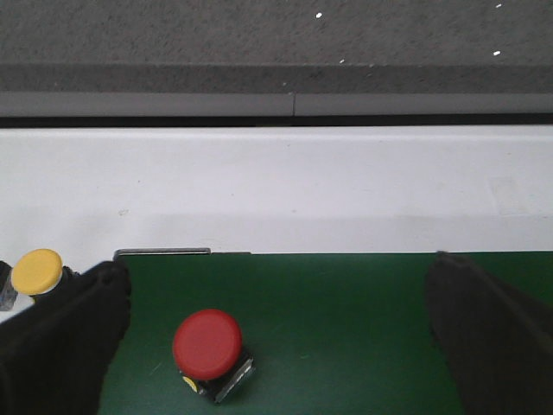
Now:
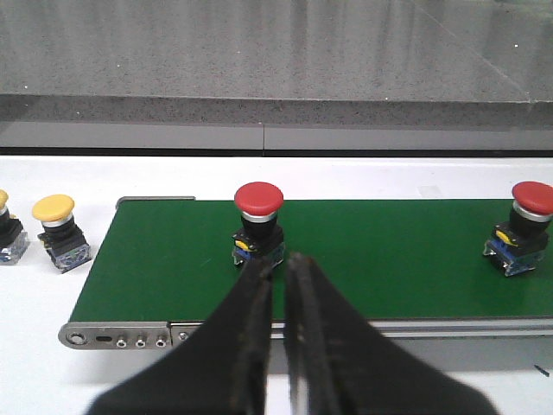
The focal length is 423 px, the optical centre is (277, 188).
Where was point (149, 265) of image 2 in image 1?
[161, 373]
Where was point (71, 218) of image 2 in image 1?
[62, 274]
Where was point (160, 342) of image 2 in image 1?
out of view
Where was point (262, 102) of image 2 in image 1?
[293, 70]
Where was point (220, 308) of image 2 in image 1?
on the gripper
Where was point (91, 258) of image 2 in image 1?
hidden
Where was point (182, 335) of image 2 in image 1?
out of view
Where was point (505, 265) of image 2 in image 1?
out of view
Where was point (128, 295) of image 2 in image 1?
out of view
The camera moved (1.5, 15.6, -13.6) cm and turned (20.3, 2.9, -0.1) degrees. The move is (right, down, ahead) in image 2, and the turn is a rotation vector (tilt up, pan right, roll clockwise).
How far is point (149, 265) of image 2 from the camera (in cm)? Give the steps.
Same point in image 1: (161, 373)
Lens distortion: small
Corrected for the turn = (161, 373) rotated by (-20.3, -2.9, 0.1) degrees = (101, 601)
Shift in y = 601 − 265 = 336 px
Pixels from centre = 601 − 188 = 413 px
Depth = (focal length × move down − pixels from centre × move ahead) ÷ shift = (423 × 15.6 − 413 × (-13.6)) ÷ 336 = (6598.8 − (-5616.8)) ÷ 336 = 12215.6 ÷ 336 = 36.4 cm
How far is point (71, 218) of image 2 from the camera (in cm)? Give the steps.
Same point in image 1: (62, 274)
Lens distortion: small
Corrected for the turn = (62, 274) rotated by (-20.3, -2.9, 0.1) degrees = (-3, 456)
Shift in y = 456 − 218 = 238 px
Pixels from centre = 456 − 188 = 268 px
Depth = (focal length × move down − pixels from centre × move ahead) ÷ shift = (423 × 15.6 − 268 × (-13.6)) ÷ 238 = (6598.8 − (-3644.8)) ÷ 238 = 10243.6 ÷ 238 = 43.0 cm
